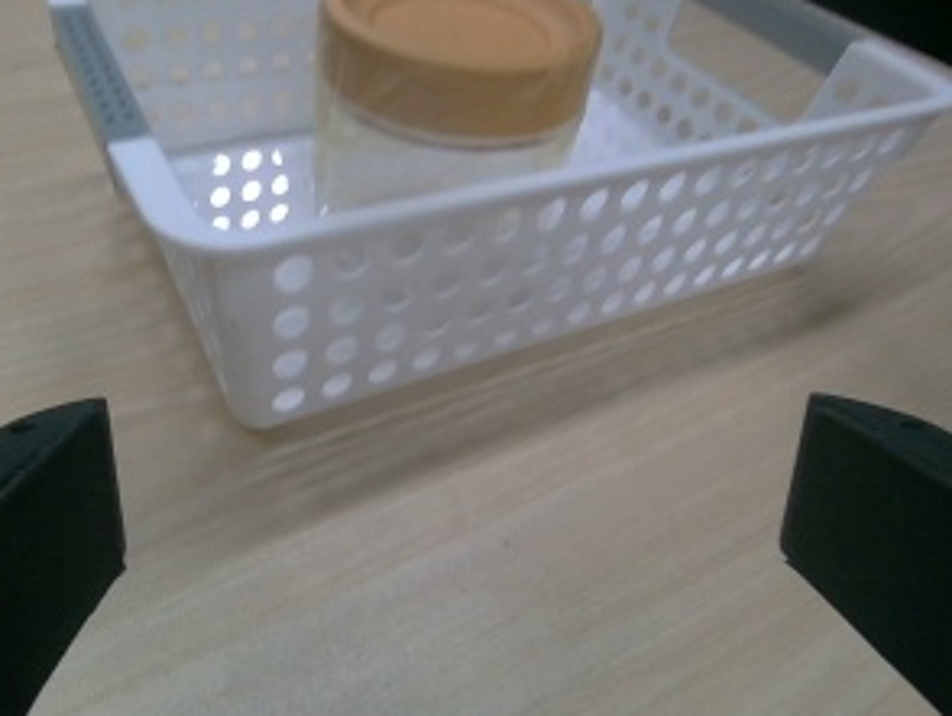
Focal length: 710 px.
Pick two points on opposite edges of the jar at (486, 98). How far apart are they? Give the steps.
Real span ≈ 7.3 cm
Opposite edges: (318, 98), (587, 98)
Apparent span = 587 − 318 = 269 px
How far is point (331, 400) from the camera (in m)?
0.20
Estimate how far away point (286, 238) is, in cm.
13.9
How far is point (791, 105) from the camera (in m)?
0.39
